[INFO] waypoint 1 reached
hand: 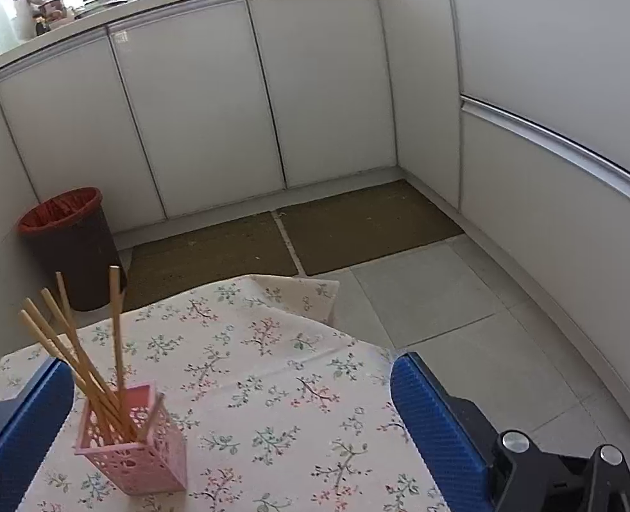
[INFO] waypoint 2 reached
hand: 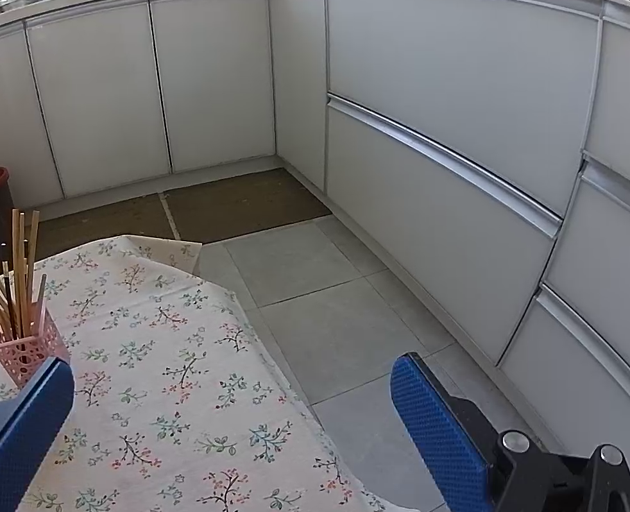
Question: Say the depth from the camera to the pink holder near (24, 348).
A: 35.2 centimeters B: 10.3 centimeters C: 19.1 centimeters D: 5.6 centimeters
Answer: A: 35.2 centimeters

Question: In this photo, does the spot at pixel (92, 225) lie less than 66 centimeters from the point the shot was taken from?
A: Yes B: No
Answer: B: No

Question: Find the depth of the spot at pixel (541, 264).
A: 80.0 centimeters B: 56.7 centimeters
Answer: B: 56.7 centimeters

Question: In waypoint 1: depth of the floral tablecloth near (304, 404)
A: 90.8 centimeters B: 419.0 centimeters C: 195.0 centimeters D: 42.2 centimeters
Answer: D: 42.2 centimeters

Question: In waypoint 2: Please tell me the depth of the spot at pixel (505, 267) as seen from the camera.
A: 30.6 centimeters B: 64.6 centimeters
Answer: B: 64.6 centimeters

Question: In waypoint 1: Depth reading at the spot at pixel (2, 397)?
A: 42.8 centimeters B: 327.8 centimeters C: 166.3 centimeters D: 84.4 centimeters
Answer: A: 42.8 centimeters

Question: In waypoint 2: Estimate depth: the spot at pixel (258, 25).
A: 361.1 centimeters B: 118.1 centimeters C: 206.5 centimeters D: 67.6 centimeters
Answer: B: 118.1 centimeters

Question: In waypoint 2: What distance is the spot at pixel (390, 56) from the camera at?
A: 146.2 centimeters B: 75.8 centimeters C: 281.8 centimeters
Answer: B: 75.8 centimeters

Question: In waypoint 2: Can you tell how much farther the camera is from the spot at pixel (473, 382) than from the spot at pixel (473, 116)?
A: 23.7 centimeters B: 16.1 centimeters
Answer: B: 16.1 centimeters

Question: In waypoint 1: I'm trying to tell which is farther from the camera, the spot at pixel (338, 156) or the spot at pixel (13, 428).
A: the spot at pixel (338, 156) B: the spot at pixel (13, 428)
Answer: A: the spot at pixel (338, 156)

